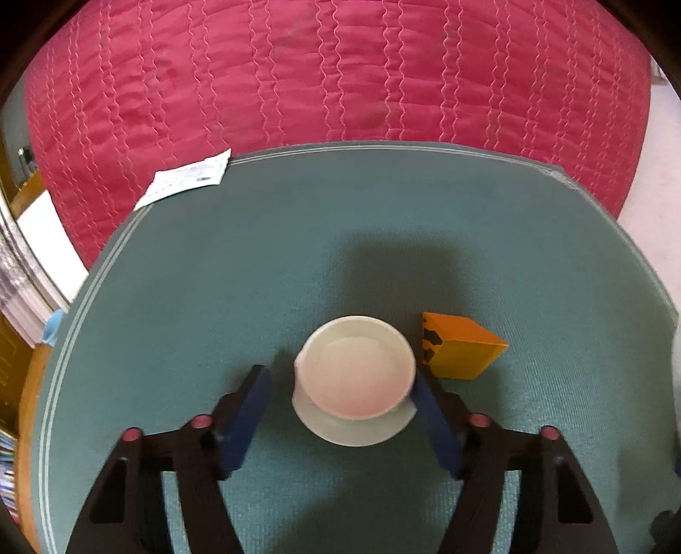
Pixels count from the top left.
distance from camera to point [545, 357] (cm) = 13
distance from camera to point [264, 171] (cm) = 29
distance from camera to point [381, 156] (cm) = 31
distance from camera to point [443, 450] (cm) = 7
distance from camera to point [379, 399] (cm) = 10
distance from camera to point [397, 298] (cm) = 16
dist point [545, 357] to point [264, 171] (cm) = 34
